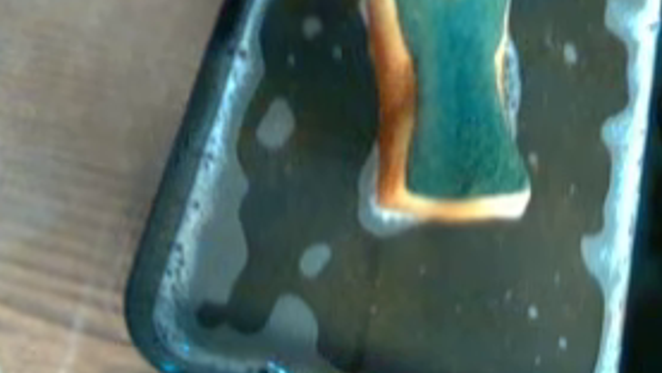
(1) What's the camera depth reading for the point at (569, 245)?
A) 0.303 m
B) 0.625 m
C) 1.286 m
D) 0.147 m
Solution: A
(2) The point at (72, 156) closer than 0.2 m to the lens?
A) No
B) Yes
Solution: A
(3) Depth of the point at (211, 266) from the viewer?
A) 0.557 m
B) 0.276 m
Solution: B
(4) How far away from the viewer does the point at (534, 92) sit?
A) 0.319 m
B) 0.075 m
C) 0.155 m
Solution: A
(5) How far does the point at (319, 104) lie from the point of view of this shot?
A) 0.181 m
B) 0.301 m
C) 0.108 m
D) 0.065 m
Solution: B
(6) What's the distance from my viewpoint to the point at (648, 209)?
A) 0.309 m
B) 0.530 m
Solution: A
(7) Range to the point at (440, 120)?
A) 0.161 m
B) 0.280 m
Solution: B
(8) Estimate how far the point at (211, 266) lies from the point at (569, 245) in the physical scene.
A) 0.048 m
B) 0.082 m
C) 0.139 m
D) 0.235 m
Solution: C
